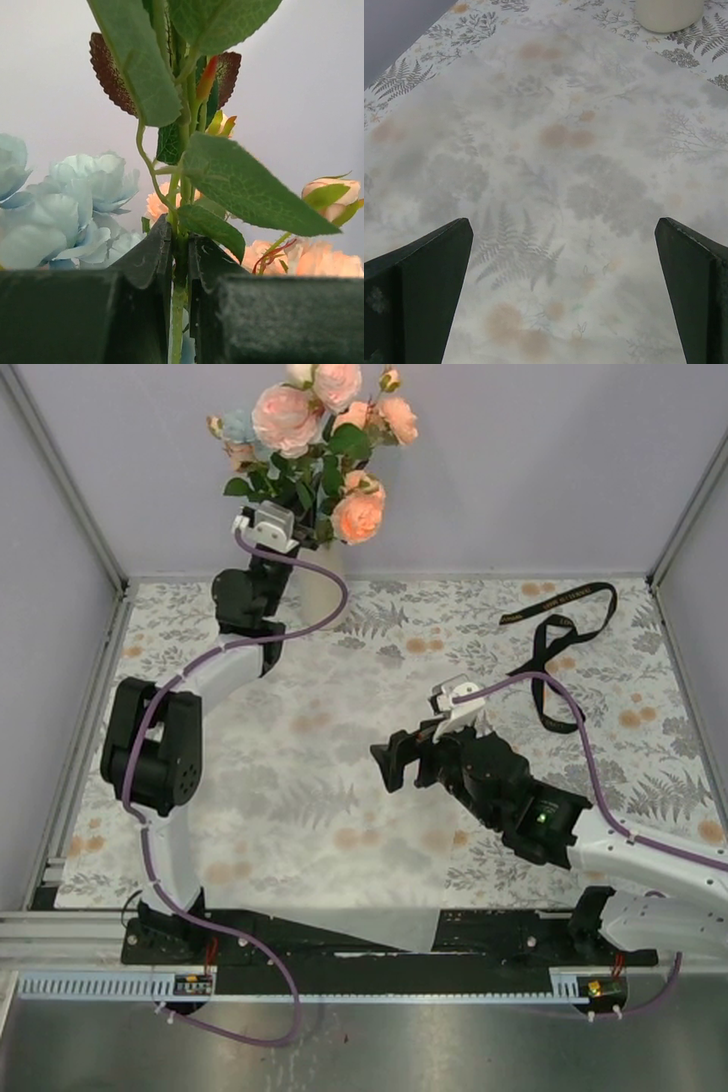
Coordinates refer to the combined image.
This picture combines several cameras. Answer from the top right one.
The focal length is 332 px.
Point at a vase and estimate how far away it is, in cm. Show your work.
Location: (670, 0)
Opposite edges: (635, 5), (702, 5)
Size in the image = 702 − 635 = 67 px
Physical size ≈ 9.4 cm
Distance from the camera = focal length × physical size / size in the image = 332 × 9.4 / 67 = 46.6 cm
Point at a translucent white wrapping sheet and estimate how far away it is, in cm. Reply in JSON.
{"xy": [570, 147], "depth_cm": 42.9}
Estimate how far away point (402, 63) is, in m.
0.599
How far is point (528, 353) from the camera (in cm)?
32.2
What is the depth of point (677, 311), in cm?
12.3
